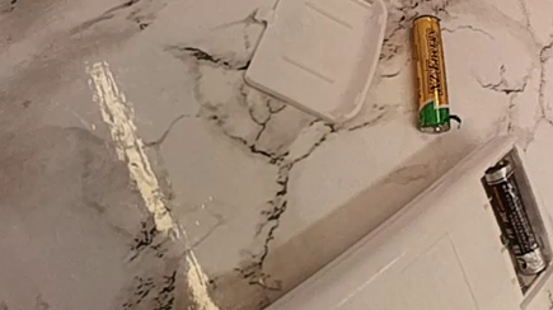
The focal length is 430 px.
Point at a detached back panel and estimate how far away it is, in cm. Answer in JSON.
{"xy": [315, 45], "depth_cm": 13.2}
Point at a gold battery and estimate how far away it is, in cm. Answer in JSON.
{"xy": [428, 71], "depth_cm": 13.7}
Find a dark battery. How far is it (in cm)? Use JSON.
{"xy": [515, 220], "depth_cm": 12.5}
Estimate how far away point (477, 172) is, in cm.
12.2
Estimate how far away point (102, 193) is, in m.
0.107
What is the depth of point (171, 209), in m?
0.111
